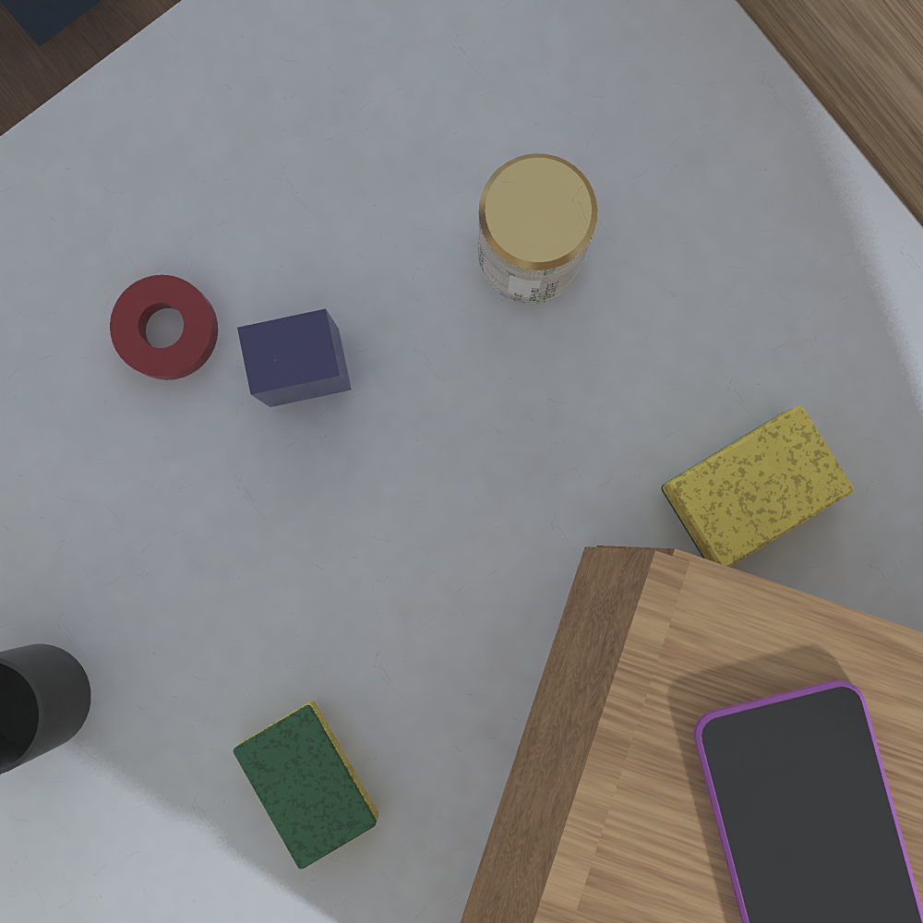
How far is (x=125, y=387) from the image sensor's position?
81.9cm

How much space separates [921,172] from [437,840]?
23.32 inches

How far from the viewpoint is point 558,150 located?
2.714 feet

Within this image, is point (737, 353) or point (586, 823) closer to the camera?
point (586, 823)

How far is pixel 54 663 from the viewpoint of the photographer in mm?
769

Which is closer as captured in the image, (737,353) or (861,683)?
(861,683)

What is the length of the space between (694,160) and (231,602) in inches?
17.93

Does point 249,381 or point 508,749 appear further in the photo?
point 508,749

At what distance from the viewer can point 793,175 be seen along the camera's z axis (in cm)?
82.4

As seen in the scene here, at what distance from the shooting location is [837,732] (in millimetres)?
477

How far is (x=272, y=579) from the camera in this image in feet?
2.653

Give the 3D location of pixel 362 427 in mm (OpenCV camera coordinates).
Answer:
(-70, -24, 815)

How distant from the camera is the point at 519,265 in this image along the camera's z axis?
714mm

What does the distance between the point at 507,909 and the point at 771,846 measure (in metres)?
0.159

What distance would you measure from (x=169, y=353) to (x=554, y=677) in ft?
1.134

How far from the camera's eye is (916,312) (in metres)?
0.816

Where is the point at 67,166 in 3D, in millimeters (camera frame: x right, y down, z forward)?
(-284, -213, 831)
